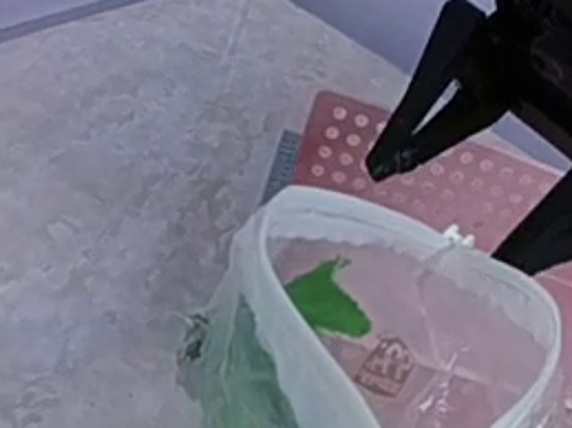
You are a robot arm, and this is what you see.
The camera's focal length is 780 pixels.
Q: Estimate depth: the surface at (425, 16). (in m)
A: The depth is 0.779 m.
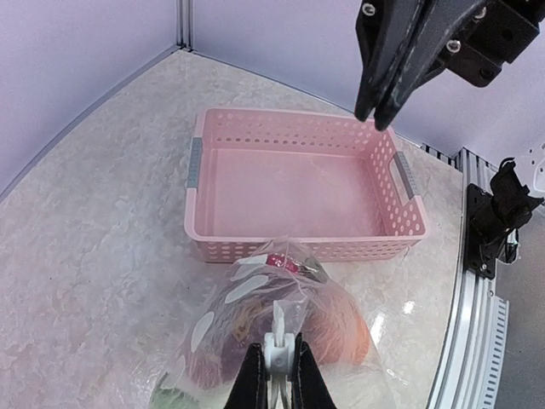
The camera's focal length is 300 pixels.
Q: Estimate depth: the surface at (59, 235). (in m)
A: The depth is 0.352 m.
